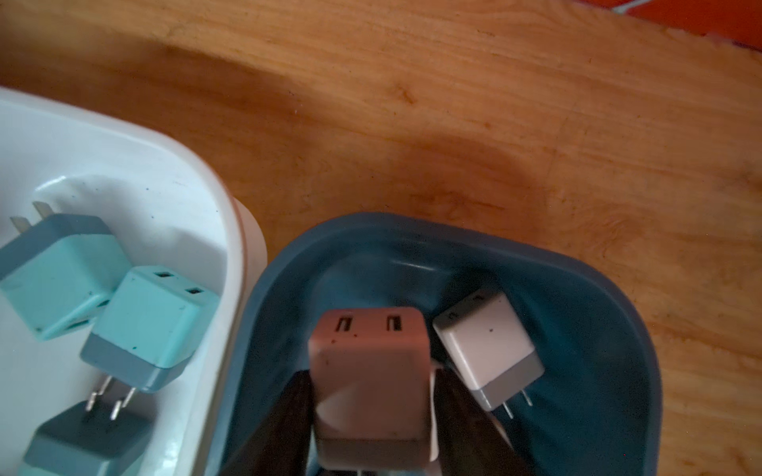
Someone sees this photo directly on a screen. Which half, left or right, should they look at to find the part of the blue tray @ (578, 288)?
right

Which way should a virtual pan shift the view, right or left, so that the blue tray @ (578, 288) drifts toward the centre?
right

